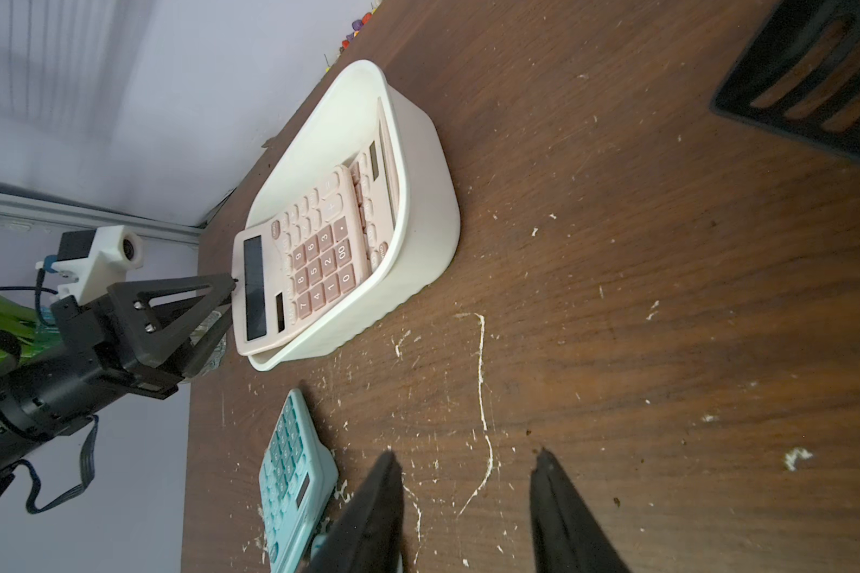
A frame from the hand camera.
In the camera's view, should the gripper head right or left to get from the teal calculator at (298, 470) to the black slotted scoop at (855, 74)?
1. right 2. left
1
Relative to the teal calculator at (298, 470), which way, left or right in the camera view, is the gripper's sideways misalignment?
1. right 2. left
1
In which direction, left or right, would the black slotted scoop at (855, 74) travel across the frame if it were taken away from the middle?
1. right 2. left
1
